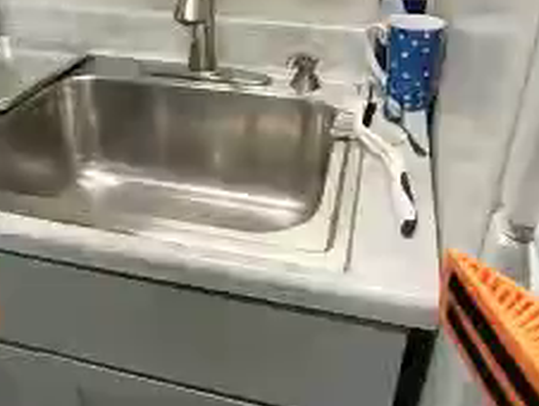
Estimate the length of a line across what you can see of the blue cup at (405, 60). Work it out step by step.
True size ~ 14.1 cm
Opposite edges: (402, 108), (408, 15)
Apparent size = sqrt((408 - 402)**2 + (108 - 15)**2) = 93 px
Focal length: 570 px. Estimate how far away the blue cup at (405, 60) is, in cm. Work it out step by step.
Depth = focal length * true size / apparent size = 570 * 14.1 / 93 = 86.4 cm
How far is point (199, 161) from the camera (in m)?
1.01
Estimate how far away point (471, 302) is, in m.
0.16
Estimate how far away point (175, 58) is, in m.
1.09
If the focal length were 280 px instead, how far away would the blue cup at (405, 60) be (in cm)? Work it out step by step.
Depth = focal length * true size / apparent size = 280 * 14.1 / 93 = 42.5 cm
